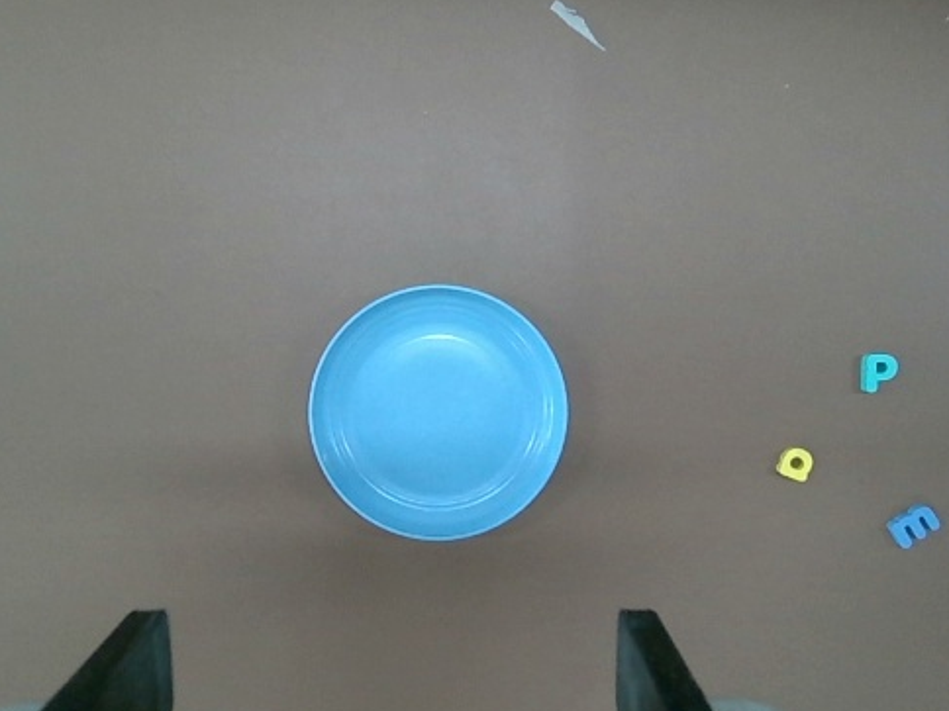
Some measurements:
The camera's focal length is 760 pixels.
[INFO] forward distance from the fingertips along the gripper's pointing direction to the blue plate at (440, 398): 17 inches
